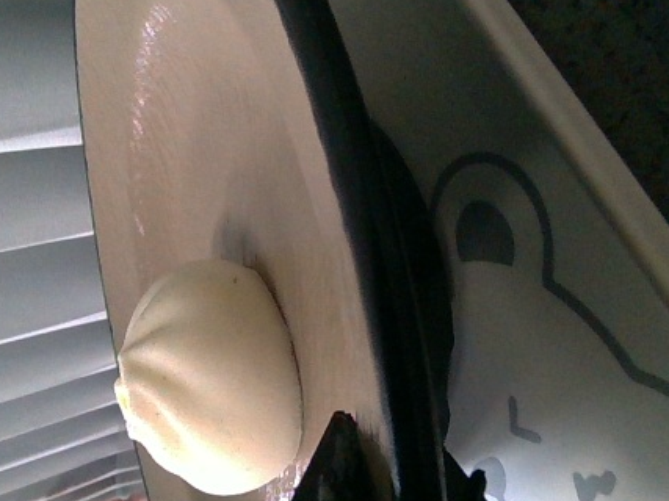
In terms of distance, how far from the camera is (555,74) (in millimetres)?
95

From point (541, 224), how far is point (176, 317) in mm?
83

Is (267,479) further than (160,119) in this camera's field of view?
No

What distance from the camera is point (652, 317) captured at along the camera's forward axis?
0.297 feet

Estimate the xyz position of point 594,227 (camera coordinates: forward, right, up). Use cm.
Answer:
(9.6, 3.9, 0.3)

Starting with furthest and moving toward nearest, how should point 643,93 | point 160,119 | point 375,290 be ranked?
point 160,119 > point 643,93 > point 375,290

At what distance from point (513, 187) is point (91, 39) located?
154 millimetres

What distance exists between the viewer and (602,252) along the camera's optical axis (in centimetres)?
9.6

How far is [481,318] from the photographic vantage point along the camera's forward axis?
125 mm

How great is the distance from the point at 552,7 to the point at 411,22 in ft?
0.108

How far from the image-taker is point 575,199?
9.9cm

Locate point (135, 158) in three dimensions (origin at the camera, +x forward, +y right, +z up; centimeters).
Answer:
(21.6, -6.9, 3.2)

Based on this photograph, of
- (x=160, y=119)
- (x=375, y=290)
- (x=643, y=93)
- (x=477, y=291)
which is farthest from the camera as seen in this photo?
(x=160, y=119)

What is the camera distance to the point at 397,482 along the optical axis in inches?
2.59

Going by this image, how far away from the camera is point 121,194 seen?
23.4cm

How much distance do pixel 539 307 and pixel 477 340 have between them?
20mm

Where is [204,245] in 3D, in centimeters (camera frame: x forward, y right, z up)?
(19.2, -4.0, 0.2)

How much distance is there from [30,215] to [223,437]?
1.193 ft

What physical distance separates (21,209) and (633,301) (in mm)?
433

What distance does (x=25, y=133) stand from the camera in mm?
352

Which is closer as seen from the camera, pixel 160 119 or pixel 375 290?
pixel 375 290

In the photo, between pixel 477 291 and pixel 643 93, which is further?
pixel 477 291

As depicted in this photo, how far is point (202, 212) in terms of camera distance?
7.29 inches
